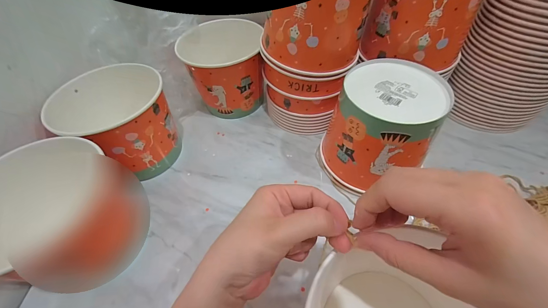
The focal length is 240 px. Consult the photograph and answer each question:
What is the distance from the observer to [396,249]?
0.166 m

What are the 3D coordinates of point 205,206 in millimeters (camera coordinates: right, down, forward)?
(-109, 83, 382)

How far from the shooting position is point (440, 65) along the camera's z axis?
36.7 centimetres

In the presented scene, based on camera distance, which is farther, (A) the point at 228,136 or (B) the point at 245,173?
(A) the point at 228,136

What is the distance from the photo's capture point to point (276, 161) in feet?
1.407

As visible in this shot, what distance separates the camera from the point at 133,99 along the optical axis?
42.7cm

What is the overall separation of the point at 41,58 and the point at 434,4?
0.548m

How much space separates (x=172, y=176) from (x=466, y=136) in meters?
0.523

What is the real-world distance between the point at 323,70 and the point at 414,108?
0.136m

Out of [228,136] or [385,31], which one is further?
[228,136]

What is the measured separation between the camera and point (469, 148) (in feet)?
1.357

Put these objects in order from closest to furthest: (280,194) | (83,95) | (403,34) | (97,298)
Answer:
(280,194) → (97,298) → (403,34) → (83,95)

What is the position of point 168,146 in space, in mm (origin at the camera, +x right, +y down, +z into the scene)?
(-178, -13, 407)

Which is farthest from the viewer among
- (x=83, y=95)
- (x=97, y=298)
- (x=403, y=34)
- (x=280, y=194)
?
(x=83, y=95)

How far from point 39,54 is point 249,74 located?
306mm

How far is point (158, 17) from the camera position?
419 mm

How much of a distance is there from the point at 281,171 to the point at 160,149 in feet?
0.662

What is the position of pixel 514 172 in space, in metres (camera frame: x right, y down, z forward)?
(0.382, 0.029, 0.383)

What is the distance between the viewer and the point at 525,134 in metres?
0.422

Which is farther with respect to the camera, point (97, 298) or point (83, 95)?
point (83, 95)

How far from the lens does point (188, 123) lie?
0.499 meters

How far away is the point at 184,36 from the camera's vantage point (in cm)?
44.7

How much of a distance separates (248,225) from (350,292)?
181 mm
